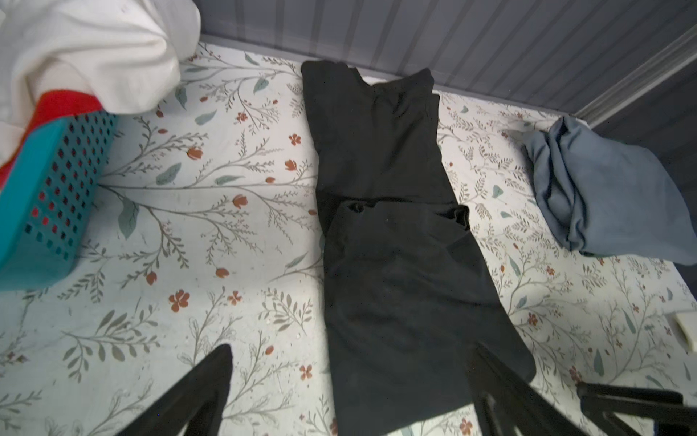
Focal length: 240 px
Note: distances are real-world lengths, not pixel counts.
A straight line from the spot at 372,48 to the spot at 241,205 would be 35.1 centimeters long.
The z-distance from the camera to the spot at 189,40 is 25.1 centimeters.
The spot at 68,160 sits 17.9 centimeters from the camera.
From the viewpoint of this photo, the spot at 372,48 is 43.2 centimeters away.
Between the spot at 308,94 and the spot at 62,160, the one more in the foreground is the spot at 62,160.
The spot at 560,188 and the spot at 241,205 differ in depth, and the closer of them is the spot at 241,205.
